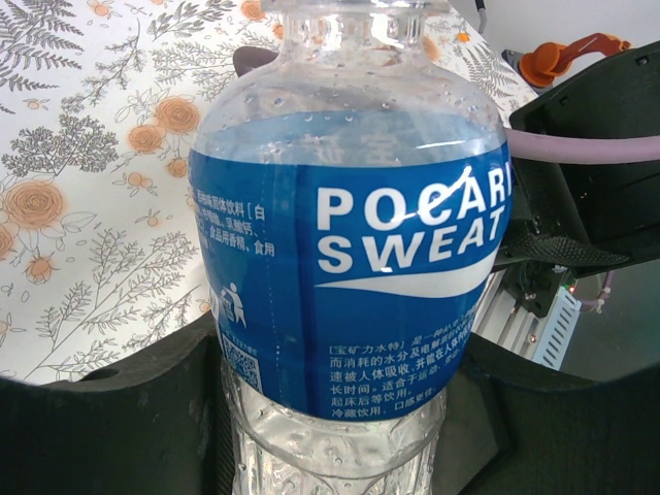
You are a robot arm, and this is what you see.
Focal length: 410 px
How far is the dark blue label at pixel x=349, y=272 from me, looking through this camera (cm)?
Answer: 6.4 centimeters.
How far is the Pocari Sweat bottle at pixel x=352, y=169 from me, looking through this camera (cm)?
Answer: 6.0 centimeters.
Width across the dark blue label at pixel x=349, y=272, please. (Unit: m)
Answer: 0.052 meters.
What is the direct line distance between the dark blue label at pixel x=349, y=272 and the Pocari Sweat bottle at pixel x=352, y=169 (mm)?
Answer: 16 millimeters.
